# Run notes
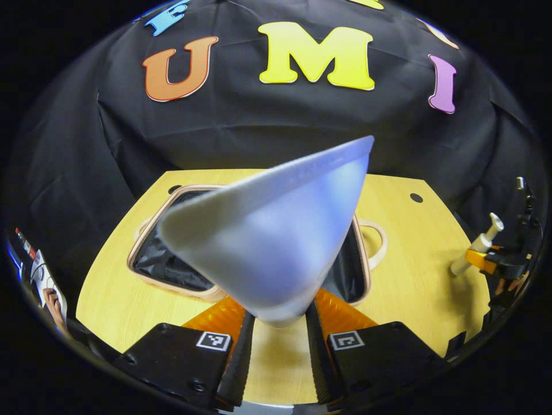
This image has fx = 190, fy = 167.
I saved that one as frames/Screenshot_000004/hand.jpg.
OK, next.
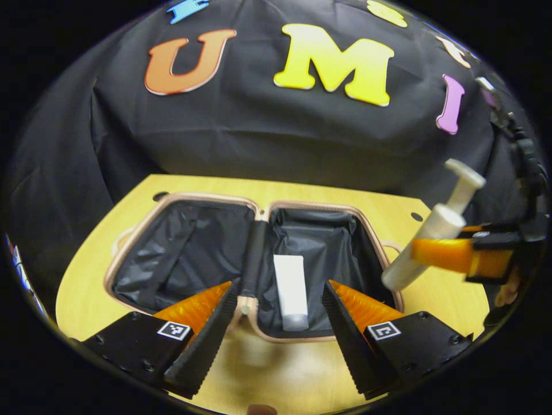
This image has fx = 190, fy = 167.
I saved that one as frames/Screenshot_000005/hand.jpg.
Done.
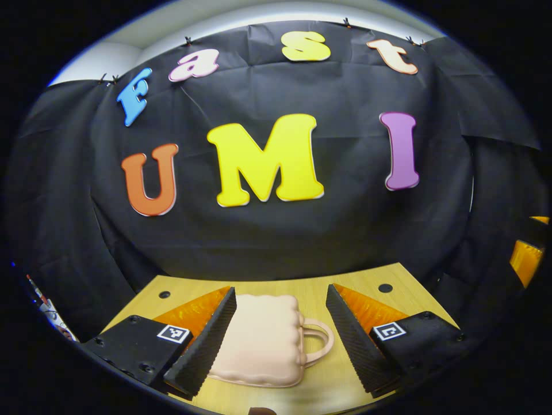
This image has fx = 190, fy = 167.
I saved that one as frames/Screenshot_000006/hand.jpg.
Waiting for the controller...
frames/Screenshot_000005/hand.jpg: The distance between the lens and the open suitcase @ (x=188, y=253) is 28.8 cm.
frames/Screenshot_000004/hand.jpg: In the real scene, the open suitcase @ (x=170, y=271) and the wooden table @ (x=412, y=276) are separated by 50.0 cm, point to point.
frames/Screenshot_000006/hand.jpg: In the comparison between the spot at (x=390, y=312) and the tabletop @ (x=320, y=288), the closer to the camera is the spot at (x=390, y=312).
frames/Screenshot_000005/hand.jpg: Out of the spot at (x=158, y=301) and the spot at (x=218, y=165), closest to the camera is the spot at (x=158, y=301).
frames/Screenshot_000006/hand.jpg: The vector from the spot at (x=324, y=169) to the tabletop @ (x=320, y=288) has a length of 45.7 cm.
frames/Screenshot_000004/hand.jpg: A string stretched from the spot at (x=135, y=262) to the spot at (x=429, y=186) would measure 102.4 cm.
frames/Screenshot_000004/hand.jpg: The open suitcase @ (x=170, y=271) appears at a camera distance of 29.1 cm.
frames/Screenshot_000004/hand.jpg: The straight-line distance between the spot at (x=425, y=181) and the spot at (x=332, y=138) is 49.5 cm.
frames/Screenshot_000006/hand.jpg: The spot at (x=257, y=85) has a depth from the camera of 48.0 cm.
